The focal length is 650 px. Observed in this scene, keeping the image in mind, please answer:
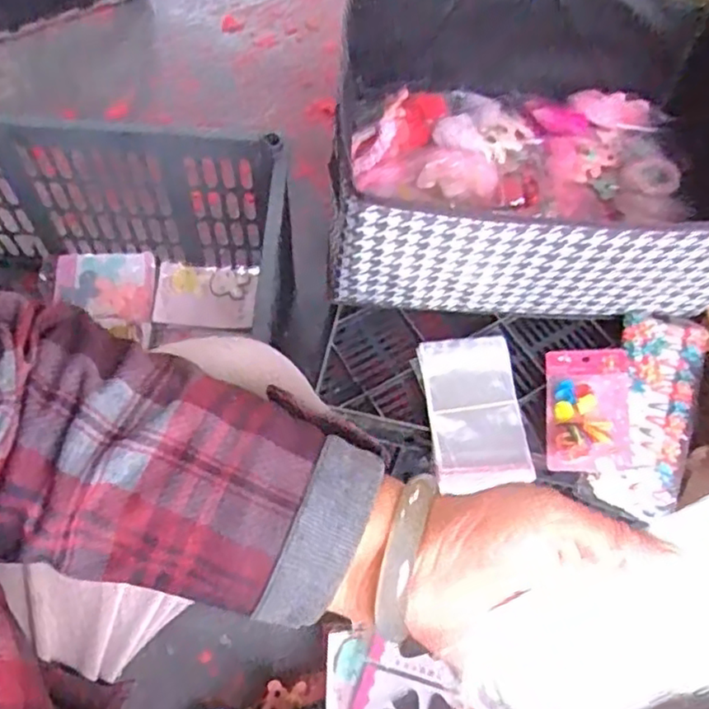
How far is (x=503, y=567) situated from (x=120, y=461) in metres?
0.16

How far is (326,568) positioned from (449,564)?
0.05 meters

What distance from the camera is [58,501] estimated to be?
26.0cm

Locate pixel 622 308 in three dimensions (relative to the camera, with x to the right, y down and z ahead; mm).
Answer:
(288, -47, 716)

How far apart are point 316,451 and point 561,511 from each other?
0.11 metres

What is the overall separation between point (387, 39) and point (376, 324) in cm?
33.5

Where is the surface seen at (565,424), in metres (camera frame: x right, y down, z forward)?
(0.215, 0.072, 0.663)

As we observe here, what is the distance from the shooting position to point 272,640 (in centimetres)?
70.8

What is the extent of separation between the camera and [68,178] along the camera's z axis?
2.638 ft

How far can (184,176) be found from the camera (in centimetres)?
79.3

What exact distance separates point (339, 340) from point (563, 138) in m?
0.36

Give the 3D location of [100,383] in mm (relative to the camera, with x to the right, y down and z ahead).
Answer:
(-109, 13, 273)

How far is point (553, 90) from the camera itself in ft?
2.63

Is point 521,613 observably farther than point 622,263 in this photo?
No

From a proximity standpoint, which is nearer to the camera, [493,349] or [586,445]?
[586,445]

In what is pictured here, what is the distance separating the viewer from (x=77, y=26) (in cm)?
124.0

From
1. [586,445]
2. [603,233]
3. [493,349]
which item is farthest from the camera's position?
[493,349]

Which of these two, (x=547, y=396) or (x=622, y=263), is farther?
(x=547, y=396)

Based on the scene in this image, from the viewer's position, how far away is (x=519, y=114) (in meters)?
0.81

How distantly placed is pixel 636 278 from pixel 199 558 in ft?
1.75

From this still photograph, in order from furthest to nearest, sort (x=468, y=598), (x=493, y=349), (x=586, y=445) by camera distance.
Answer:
(x=493, y=349)
(x=586, y=445)
(x=468, y=598)

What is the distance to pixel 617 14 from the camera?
75.4 centimetres

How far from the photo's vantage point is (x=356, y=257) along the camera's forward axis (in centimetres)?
64.0
